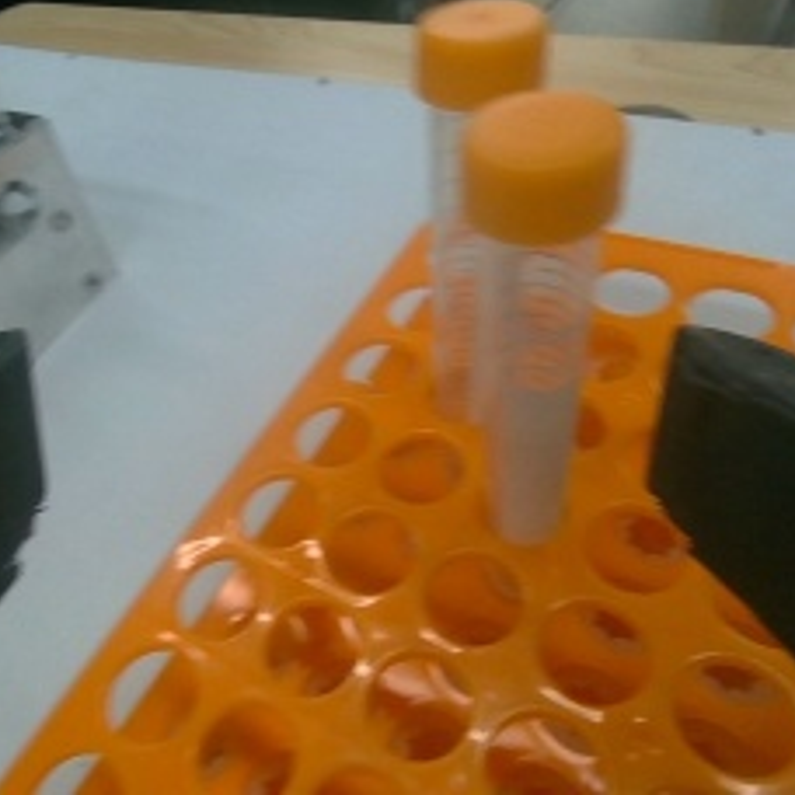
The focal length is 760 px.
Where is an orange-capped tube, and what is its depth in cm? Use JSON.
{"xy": [545, 137], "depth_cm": 9.4}
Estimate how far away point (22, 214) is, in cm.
27.3
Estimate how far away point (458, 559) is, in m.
0.148
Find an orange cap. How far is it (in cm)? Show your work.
Position in the image: (479, 36)
Endpoints: (416, 55), (545, 55)
Size in pixels = 545 - 416 = 129 px
True size ~ 2.0 cm
Distance = focal length * true size / size in pixels = 760 * 2.0 / 129 = 11.8 cm
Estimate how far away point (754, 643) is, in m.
0.126
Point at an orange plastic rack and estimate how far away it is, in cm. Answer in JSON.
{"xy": [357, 650], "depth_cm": 14.1}
